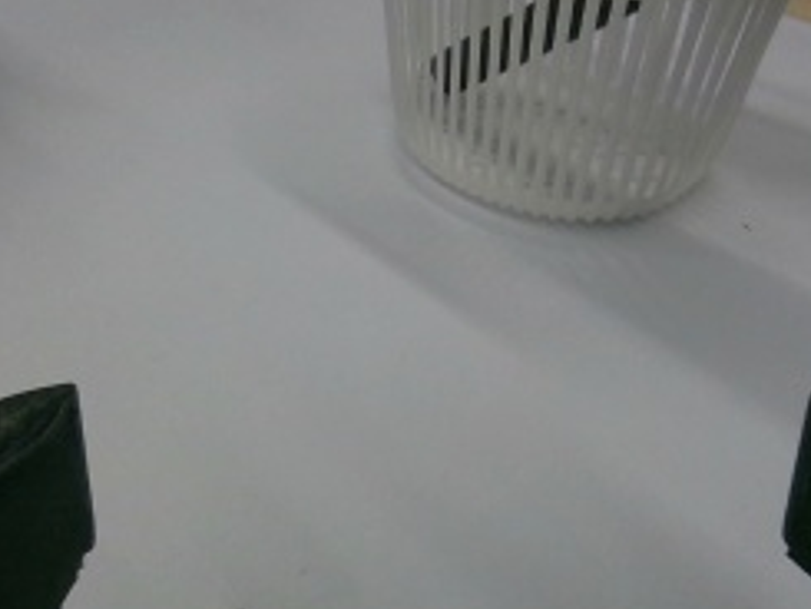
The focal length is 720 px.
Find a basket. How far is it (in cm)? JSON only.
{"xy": [577, 104], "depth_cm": 22.1}
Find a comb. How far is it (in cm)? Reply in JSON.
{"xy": [521, 38], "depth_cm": 21.5}
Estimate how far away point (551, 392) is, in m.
0.21
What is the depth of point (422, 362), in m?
0.22
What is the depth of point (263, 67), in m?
0.35
